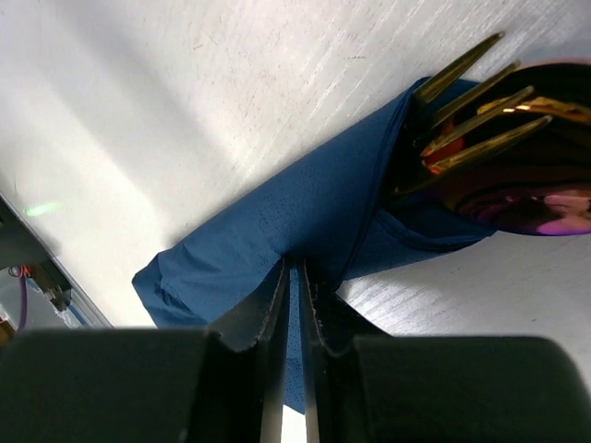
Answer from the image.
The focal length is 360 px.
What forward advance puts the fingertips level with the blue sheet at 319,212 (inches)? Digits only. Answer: 0.4
